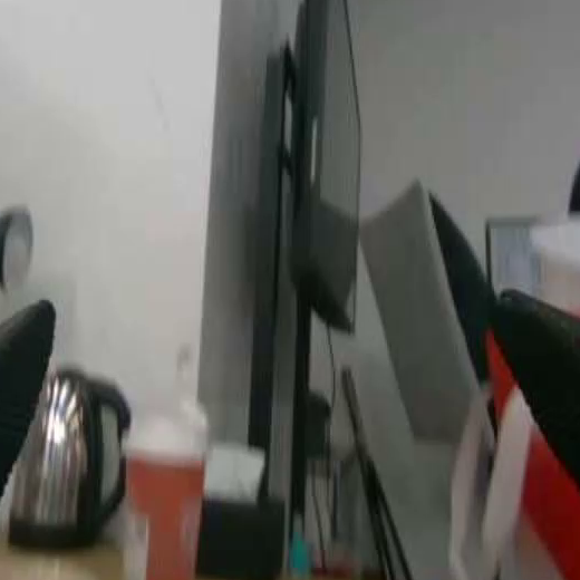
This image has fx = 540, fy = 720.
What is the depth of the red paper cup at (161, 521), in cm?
50.2
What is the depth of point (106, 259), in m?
1.133
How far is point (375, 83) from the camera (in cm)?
348.4
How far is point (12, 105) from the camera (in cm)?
126.3
